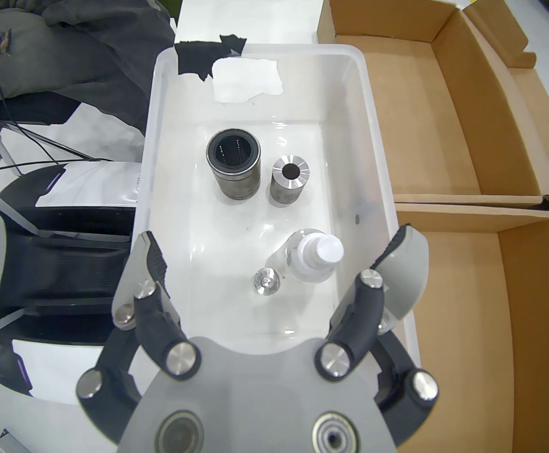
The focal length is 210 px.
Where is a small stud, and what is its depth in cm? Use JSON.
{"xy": [267, 280], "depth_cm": 18.5}
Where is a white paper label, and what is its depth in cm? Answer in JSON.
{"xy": [246, 79], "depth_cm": 21.6}
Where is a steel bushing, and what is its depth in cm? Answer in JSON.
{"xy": [289, 178], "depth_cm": 21.4}
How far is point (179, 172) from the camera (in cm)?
25.9
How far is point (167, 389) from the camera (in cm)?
5.1
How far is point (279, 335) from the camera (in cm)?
22.1
